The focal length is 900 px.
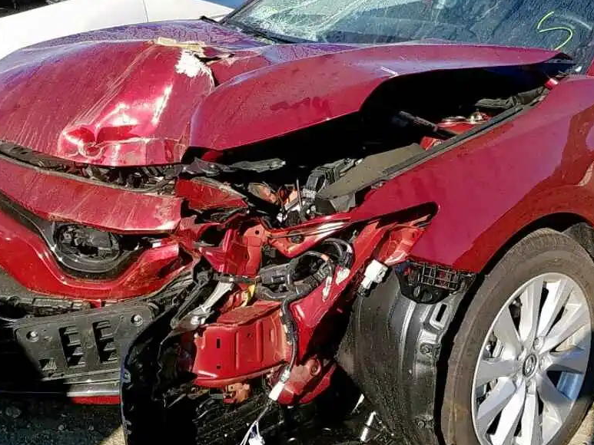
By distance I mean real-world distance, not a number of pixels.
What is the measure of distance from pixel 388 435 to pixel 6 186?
1388 millimetres

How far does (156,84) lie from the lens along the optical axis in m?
2.67

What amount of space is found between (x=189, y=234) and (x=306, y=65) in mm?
563

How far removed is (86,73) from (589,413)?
80.0 inches

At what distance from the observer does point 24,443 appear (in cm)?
318

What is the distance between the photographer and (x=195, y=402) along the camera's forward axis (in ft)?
8.29

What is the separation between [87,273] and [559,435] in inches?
59.8

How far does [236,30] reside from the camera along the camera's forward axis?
11.9 ft

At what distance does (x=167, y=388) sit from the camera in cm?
244

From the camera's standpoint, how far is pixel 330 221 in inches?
91.6

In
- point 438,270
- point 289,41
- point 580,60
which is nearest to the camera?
point 438,270

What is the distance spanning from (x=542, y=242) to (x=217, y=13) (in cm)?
406

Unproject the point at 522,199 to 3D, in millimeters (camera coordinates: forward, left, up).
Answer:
(2476, -627, 61)

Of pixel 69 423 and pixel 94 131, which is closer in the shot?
pixel 94 131

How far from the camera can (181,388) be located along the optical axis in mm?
2475

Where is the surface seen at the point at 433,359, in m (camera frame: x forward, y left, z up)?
(2.38, -0.36, -0.36)

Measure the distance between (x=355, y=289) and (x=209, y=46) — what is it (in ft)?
3.34

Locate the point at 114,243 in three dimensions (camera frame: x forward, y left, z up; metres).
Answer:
(2.74, 0.53, -0.06)

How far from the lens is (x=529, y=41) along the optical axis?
2.94m

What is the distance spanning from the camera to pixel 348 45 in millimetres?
3026

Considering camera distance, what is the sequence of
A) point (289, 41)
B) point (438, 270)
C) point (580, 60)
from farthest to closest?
point (289, 41) > point (580, 60) > point (438, 270)

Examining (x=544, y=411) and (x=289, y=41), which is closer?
(x=544, y=411)
